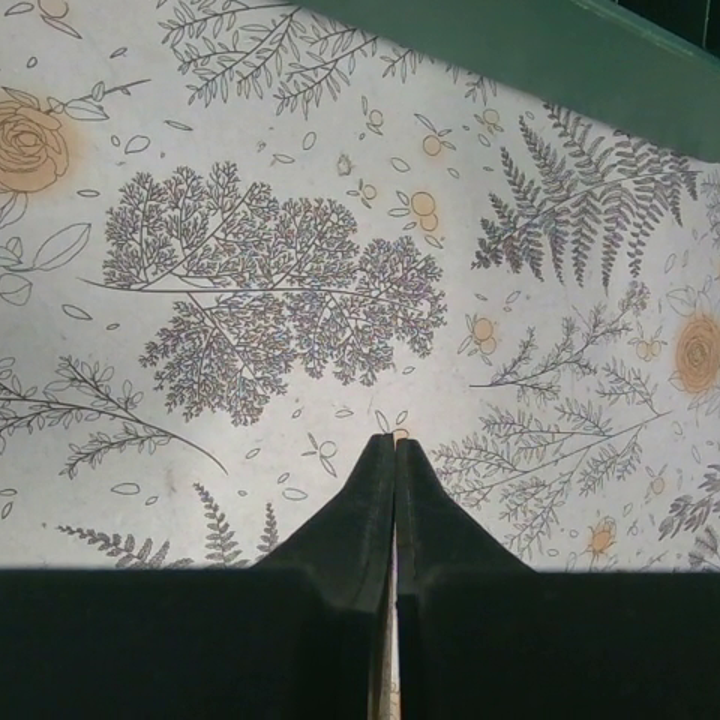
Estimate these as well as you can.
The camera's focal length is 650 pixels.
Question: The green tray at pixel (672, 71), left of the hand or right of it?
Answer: Pretty sure it's right.

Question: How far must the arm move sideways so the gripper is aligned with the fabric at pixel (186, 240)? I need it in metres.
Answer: About 0.072 metres to the left, I think.

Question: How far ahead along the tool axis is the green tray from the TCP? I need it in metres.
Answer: 0.151 metres.

